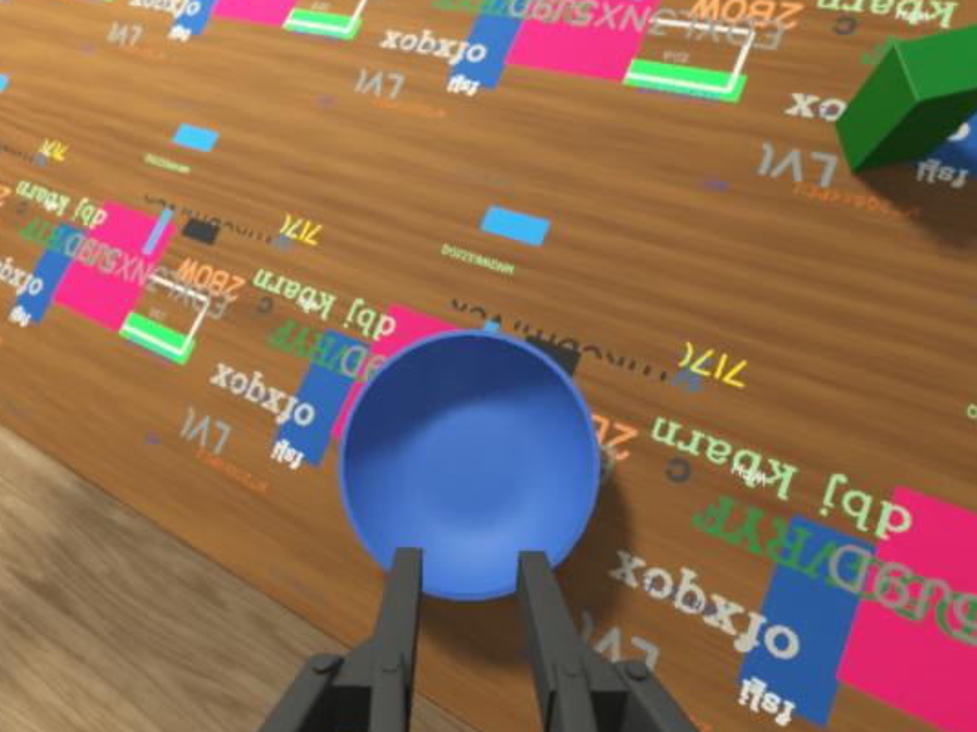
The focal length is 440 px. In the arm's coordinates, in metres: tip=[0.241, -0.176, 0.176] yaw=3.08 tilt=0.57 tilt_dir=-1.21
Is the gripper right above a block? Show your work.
Block: at (921, 97)
Spot straight below the gripper: (500, 539)
Error right in the picture ≈ 0.180 m
Error up in the picture ≈ 0.189 m
Picture right, in the arm's axes = (cos(yaw), sin(yaw)) = (cos(3.08), sin(3.08)) = (-0.998, 0.062)
Picture up, in the arm's axes = (-sin(yaw), cos(yaw)) = (-0.062, -0.998)
Move = error right · picture right + error up · picture up = 0.180 · (-0.998, 0.062) + 0.189 · (-0.062, -0.998) = (-0.191, -0.177) m
Target = tip + move = (0.241, -0.176) + (-0.191, -0.177) = (0.050, -0.353) m
Length of the move = √((-0.191)² + (-0.177)²) = 0.260 m
Lined up (within 0.02 m)? 0.260 ≥ 0.02, so no
